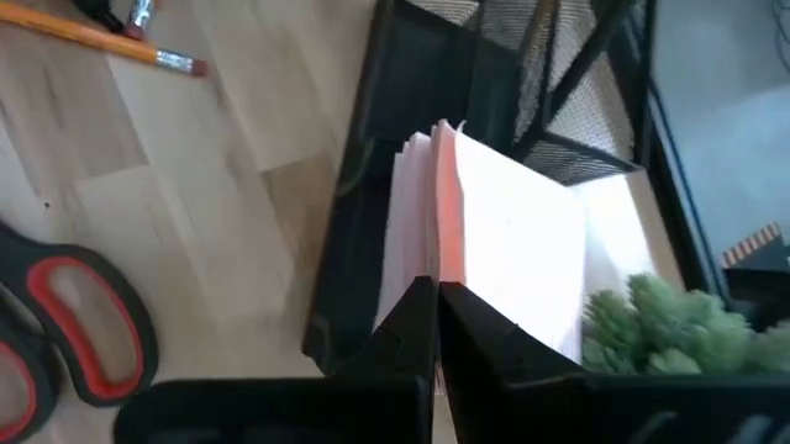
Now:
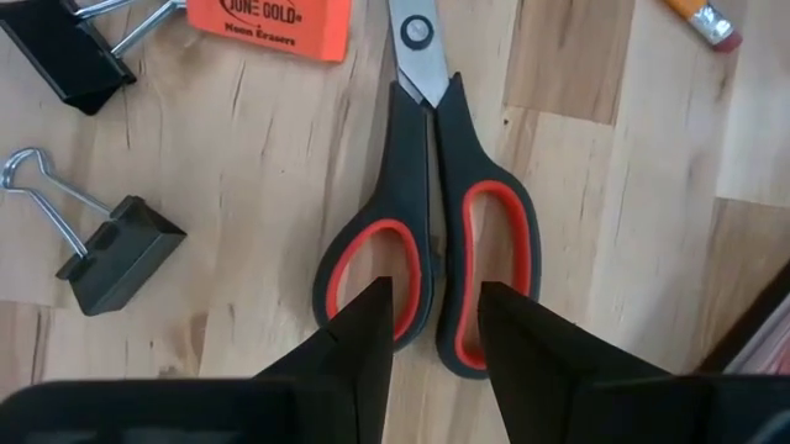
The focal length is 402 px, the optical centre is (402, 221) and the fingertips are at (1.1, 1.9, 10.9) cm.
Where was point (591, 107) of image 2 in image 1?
[120, 158]
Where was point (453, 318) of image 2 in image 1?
[78, 373]
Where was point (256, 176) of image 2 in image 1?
out of view
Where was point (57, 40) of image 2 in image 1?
out of view
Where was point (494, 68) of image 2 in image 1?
[5, 166]
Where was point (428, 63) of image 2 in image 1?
out of view
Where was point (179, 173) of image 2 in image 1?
out of view
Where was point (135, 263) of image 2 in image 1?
out of view
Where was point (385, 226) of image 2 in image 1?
out of view
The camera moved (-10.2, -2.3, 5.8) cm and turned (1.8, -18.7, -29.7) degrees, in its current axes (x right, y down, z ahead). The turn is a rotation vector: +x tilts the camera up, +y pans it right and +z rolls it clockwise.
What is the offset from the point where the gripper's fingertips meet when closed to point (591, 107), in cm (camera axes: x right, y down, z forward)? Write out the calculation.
Same point in image 1: (120, 158)
Lens distortion: small
With the camera's turn undone = (120, 158) rotated by (-1.8, 18.7, 29.7) degrees = (333, 95)
Shift in x = 333 - 591 = -258 px
Pixels from centre = 333 - 402 = -69 px
Depth = (focal length * move right - pixels from centre * move ahead) / shift = (402 * (-10.2) - (-69) * 5.8) / (-258) = (-4100.4 - (-400.2)) / (-258) = -3700.2 / (-258) = 14.3 cm
Right of the camera = (x - centre x) * depth / focal length = (591 - 402) * 14.3 / 402 = 6.7 cm
Down from the camera = (y - centre y) * depth / focal length = (107 - 221) * 14.3 / 402 = -4.1 cm
From the fingertips = (right, down, depth) - fingertips = (6.7, -4.1, 14.3) - (1.1, 1.9, 10.9) = (5.6, -6.0, 3.4) cm
Is that point where the fingertips would close? no
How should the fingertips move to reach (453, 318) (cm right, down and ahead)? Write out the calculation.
Same point in image 1: (78, 373)
Lens distortion: small
With the camera's turn undone = (78, 373) rotated by (-1.8, 18.7, 29.7) degrees = (222, 238)
Shift in x = 222 - 453 = -231 px
Pixels from centre = 222 - 402 = -180 px
Depth = (focal length * move right - pixels from centre * move ahead) / shift = (402 * (-10.2) - (-180) * 5.8) / (-231) = (-4100.4 - (-1044)) / (-231) = -3056.4 / (-231) = 13.2 cm
Right of the camera = (x - centre x) * depth / focal length = (453 - 402) * 13.2 / 402 = 1.7 cm
Down from the camera = (y - centre y) * depth / focal length = (318 - 221) * 13.2 / 402 = 3.2 cm
From the fingertips = (right, down, depth) - fingertips = (1.7, 3.2, 13.2) - (1.1, 1.9, 10.9) = (0.6, 1.3, 2.3) cm
Is that point where the fingertips would close? no
